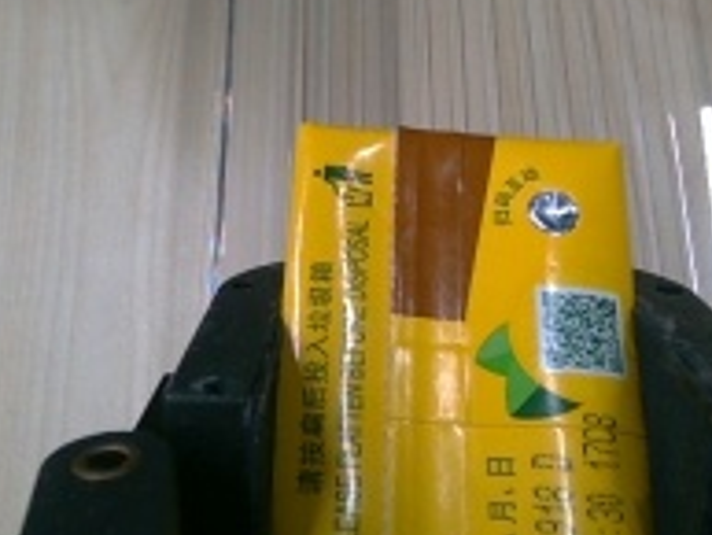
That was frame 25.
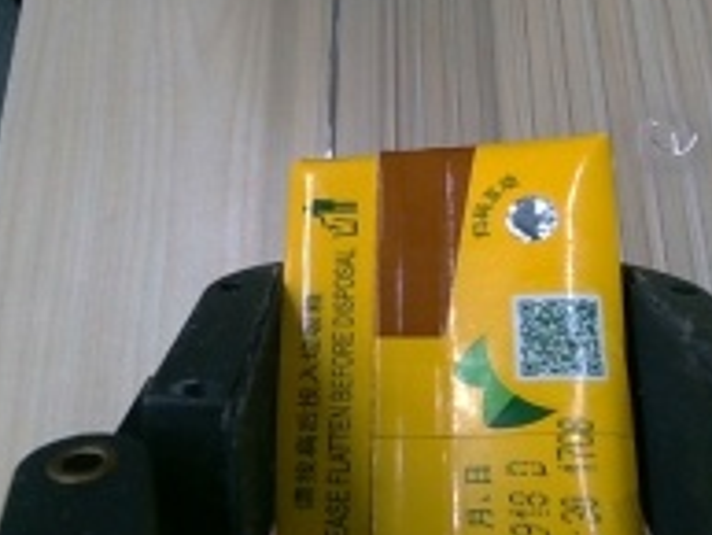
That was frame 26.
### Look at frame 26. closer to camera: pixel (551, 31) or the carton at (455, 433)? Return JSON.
{"value": "carton at (455, 433)"}

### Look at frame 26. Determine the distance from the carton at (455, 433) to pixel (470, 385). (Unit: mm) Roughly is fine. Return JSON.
{"value_mm": 5}

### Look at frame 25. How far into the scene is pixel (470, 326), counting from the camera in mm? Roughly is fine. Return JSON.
{"value_mm": 74}

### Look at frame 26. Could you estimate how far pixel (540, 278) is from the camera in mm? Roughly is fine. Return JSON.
{"value_mm": 74}

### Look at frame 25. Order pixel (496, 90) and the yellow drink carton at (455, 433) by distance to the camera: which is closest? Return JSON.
{"value": "yellow drink carton at (455, 433)"}

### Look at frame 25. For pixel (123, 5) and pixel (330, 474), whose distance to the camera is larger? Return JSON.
{"value": "pixel (123, 5)"}

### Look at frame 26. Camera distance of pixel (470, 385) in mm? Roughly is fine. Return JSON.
{"value_mm": 72}

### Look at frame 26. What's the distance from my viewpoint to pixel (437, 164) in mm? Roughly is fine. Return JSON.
{"value_mm": 79}

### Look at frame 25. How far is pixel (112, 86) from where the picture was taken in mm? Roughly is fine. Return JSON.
{"value_mm": 256}

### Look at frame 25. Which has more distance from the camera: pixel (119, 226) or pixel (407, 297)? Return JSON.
{"value": "pixel (119, 226)"}

